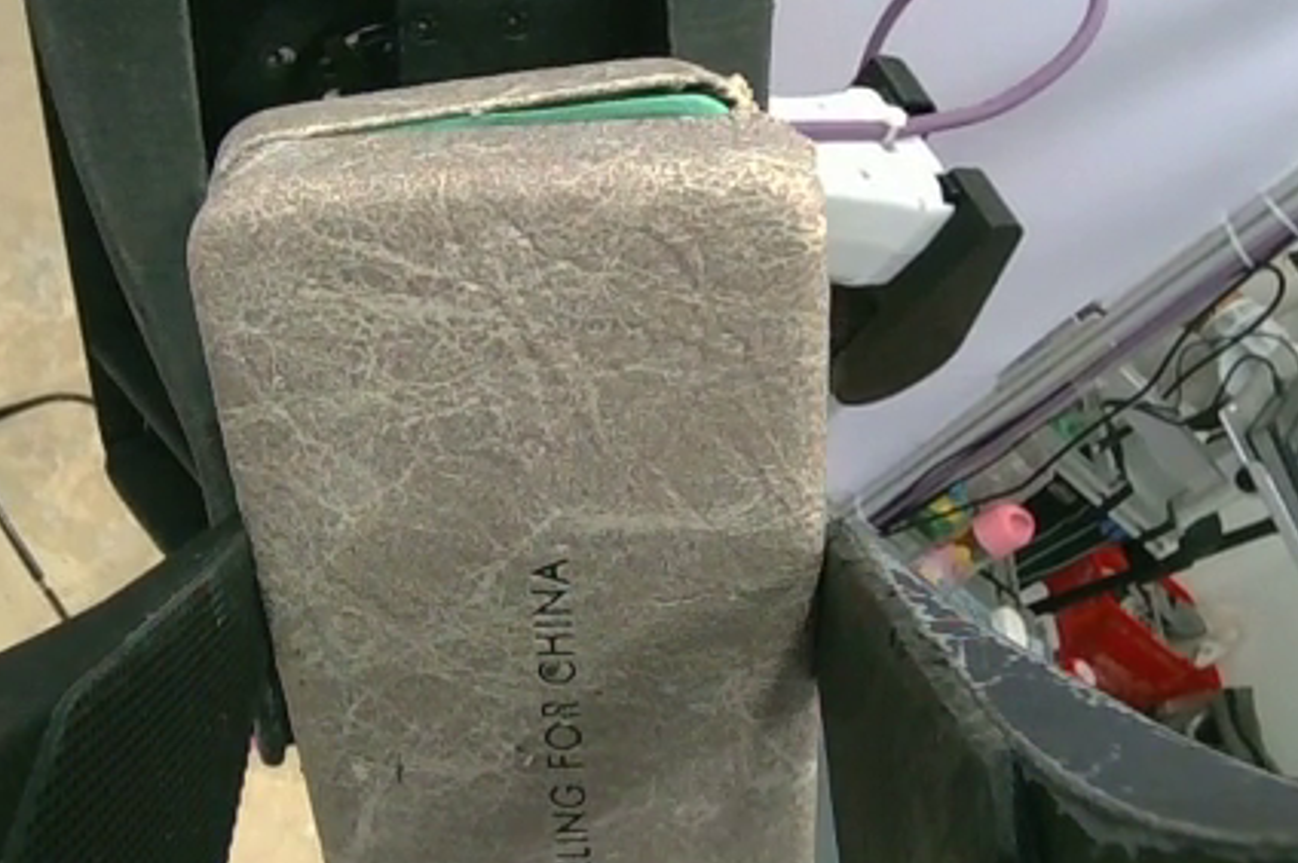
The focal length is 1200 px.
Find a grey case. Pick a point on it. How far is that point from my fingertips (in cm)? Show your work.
Where the fingertips would meet: at (555, 545), depth: about 14.8 cm
Grey case: at (515, 356), depth: about 12.0 cm
Ahead = object depth - fingertip depth = 12.0 - 14.8 = -2.8 cm
Right of the fingertips: about -0.2 cm
Down from the fingertips: about -2.4 cm
Straight-line distance = sqrt(ahead^2 + right^2 + down^2) = sqrt((-2.8)^2 + (-0.2)^2 + (-2.4)^2) = 3.7 cm
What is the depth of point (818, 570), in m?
0.134
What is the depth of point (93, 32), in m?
0.160
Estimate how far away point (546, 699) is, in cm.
14.0
